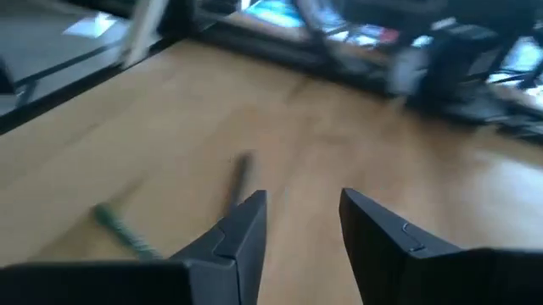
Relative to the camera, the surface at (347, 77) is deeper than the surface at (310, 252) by 0.180 m.
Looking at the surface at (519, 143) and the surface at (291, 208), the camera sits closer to the surface at (291, 208).
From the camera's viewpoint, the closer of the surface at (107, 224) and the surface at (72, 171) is the surface at (107, 224).
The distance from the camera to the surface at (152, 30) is 0.359 m.
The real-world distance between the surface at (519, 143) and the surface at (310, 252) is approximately 0.314 m.
